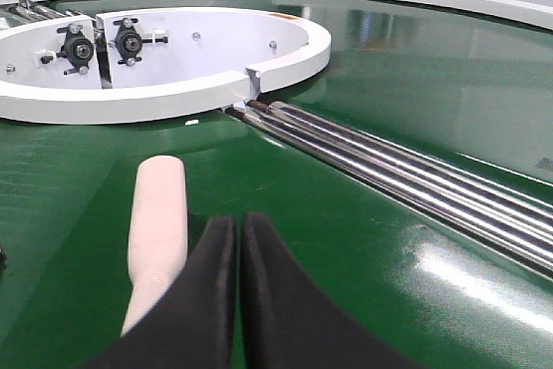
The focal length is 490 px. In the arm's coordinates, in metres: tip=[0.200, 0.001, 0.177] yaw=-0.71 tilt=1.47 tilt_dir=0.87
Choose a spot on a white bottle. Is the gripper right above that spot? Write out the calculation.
White bottle: pixel (158, 224)
Going straight down, the gripper lands: below the picture
Error right in the picture ≈ -0.049 m
Error up in the picture ≈ 0.165 m
Picture right, in the arm's axes = (cos(yaw), sin(yaw)) = (cos(-0.71), sin(-0.71)) = (0.758, -0.652)
Picture up, in the arm's axes = (-sin(yaw), cos(yaw)) = (0.652, 0.758)
Move = error right · picture right + error up · picture up = -0.049 · (0.758, -0.652) + 0.165 · (0.652, 0.758) = (0.070, 0.157) m
Goal = tip + move = (0.200, 0.001) + (0.070, 0.157) = (0.270, 0.158) m
Distance to move = √(0.070² + 0.157²) = 0.172 m
Lined up (within 0.02 m)? 0.172 ≥ 0.02, so no
